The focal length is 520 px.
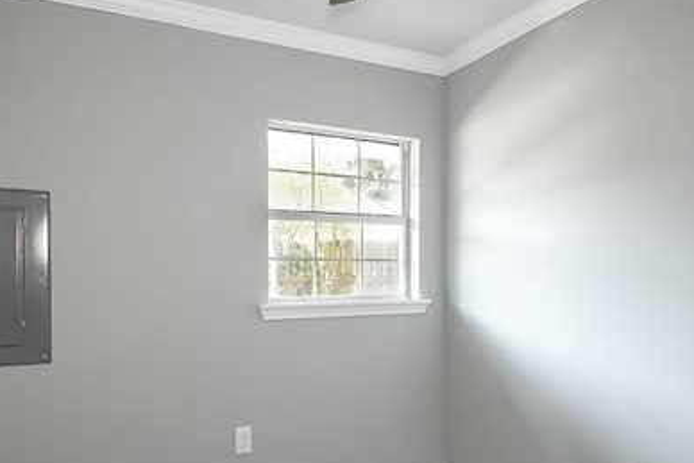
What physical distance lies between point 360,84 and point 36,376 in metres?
2.08

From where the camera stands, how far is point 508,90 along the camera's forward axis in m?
2.65

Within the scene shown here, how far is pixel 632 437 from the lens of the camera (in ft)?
6.41

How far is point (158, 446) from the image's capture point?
2248 millimetres

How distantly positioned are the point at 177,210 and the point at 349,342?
110cm

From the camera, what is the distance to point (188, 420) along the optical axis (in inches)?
91.0

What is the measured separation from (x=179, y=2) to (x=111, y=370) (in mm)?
1666

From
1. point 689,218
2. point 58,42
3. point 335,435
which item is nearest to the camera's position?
point 689,218

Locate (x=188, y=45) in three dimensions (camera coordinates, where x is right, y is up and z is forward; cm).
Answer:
(-74, 85, 246)

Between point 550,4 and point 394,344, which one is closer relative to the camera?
point 550,4

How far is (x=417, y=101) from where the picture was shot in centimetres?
303

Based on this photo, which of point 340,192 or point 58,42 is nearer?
point 58,42

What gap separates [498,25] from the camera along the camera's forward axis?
2.67 meters

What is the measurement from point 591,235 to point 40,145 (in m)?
2.32

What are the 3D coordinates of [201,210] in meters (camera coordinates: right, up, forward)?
(-0.68, 0.09, 2.42)

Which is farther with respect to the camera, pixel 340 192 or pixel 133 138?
pixel 340 192

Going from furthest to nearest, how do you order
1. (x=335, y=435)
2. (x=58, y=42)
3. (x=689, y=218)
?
(x=335, y=435) → (x=58, y=42) → (x=689, y=218)

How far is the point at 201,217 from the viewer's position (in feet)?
7.92

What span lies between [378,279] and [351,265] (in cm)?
19

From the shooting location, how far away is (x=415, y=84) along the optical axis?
119 inches

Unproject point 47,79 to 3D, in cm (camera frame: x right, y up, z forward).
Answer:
(-125, 62, 219)

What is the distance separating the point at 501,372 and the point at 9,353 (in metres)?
2.23

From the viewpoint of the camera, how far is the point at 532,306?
2441mm
